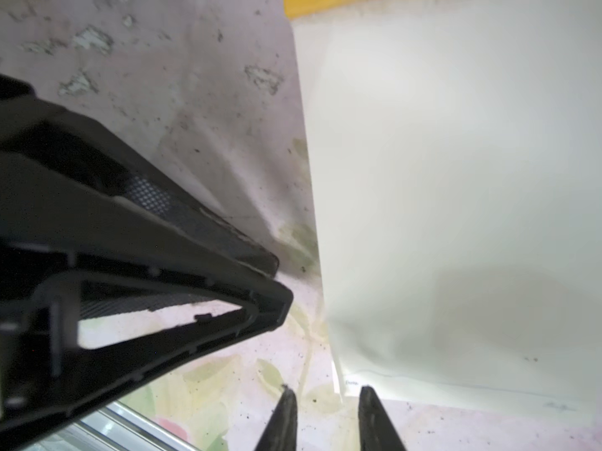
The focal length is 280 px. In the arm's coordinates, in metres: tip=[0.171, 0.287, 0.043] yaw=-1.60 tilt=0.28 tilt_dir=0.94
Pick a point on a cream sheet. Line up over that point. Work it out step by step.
Cream sheet: pixel (485, 112)
Spot straight below the gripper: (341, 350)
Offset right in the image ~ 0.041 m
Offset up in the image ~ 0.087 m
Image right, in the arm's axes = (cos(yaw), sin(yaw)) = (cos(-1.60), sin(-1.60)) = (-0.029, -1.000)
Image up, in the arm's axes = (-sin(yaw), cos(yaw)) = (1.000, -0.029)
Move = offset right * image right + offset up * image up = 0.041 * (-0.029, -1.000) + 0.087 * (1.000, -0.029) = (0.086, -0.044) m
Goal = tip + move = (0.171, 0.287) + (0.086, -0.044) = (0.257, 0.243) m
Length of the move = sqrt(0.086**2 + (-0.044)**2) = 0.097 m
Already lined up (within 0.02 m)? 0.097 >= 0.02, so no
